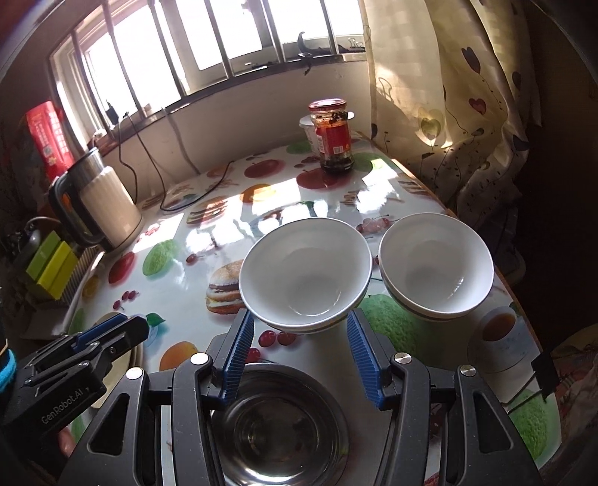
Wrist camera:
camera depth of the point at x=226, y=319 (centimeters) = 24.8
distant one of the point at x=174, y=179, the point at x=354, y=363 = point at x=174, y=179
depth to the point at x=357, y=273 (centimeters) = 18.4
the point at x=174, y=179 to the point at x=366, y=301 dist (centimeters) = 65.3
distance from the point at x=220, y=190 to the point at x=226, y=319 (centimeters) = 31.9
the point at x=220, y=190 observed depth (centimeters) = 46.8
